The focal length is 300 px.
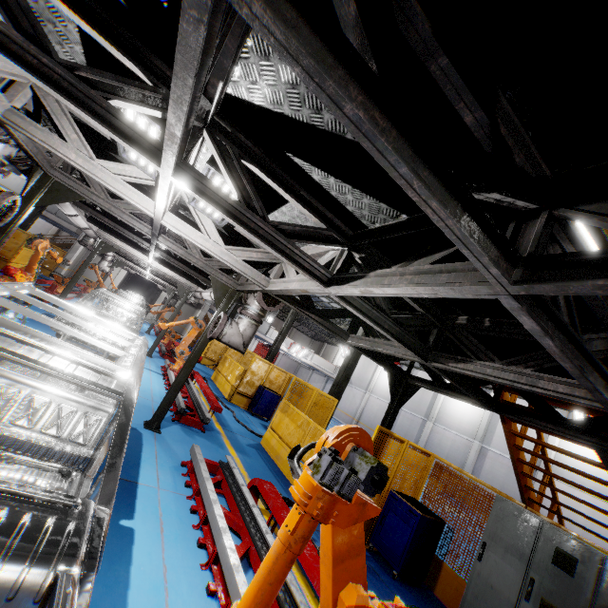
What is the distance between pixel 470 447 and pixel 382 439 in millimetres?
19727

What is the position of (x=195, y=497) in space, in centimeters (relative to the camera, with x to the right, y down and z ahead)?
(-164, 291, 457)

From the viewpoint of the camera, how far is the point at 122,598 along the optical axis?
2.65 meters

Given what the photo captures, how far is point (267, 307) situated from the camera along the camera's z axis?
5785 millimetres

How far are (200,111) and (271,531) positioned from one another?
529cm

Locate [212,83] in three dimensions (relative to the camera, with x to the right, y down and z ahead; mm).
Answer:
(-694, -1672, 2301)

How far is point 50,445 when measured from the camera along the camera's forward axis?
3.07m

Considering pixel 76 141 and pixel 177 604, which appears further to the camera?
pixel 76 141

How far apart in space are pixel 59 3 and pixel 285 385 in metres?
13.3

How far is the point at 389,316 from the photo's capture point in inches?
160

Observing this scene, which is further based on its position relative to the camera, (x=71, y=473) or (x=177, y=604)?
(x=71, y=473)

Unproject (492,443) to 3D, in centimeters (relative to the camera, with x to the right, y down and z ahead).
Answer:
(1296, 956, 2089)

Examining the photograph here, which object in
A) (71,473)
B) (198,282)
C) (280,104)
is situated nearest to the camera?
(280,104)

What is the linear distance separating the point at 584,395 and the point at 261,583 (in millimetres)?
3226

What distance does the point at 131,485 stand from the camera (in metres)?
4.20

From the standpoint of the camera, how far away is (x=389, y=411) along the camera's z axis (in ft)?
22.2

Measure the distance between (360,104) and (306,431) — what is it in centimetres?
800

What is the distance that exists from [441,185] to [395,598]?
3089 millimetres

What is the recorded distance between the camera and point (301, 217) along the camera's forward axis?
4.00 m

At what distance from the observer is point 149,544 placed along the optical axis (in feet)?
11.1

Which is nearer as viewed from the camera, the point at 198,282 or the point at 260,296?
the point at 260,296

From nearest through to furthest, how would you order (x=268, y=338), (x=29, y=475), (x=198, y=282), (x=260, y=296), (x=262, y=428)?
1. (x=29, y=475)
2. (x=260, y=296)
3. (x=198, y=282)
4. (x=262, y=428)
5. (x=268, y=338)

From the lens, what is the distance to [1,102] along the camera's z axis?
355 cm
